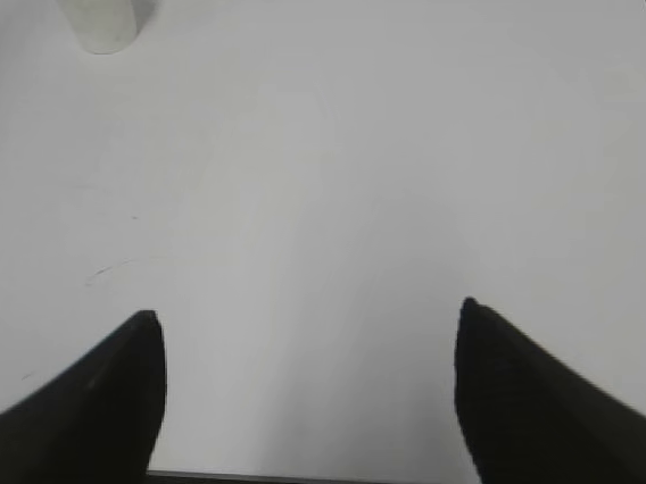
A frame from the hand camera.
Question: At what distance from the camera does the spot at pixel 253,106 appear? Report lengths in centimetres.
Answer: 46.1 cm

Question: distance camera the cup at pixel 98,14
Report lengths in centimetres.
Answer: 44.9 cm

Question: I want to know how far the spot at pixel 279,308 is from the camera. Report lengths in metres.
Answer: 0.363 m

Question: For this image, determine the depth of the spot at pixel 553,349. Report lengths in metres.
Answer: 0.350 m

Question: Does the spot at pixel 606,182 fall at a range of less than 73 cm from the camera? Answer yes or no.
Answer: yes

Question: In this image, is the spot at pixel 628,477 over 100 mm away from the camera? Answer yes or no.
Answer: no

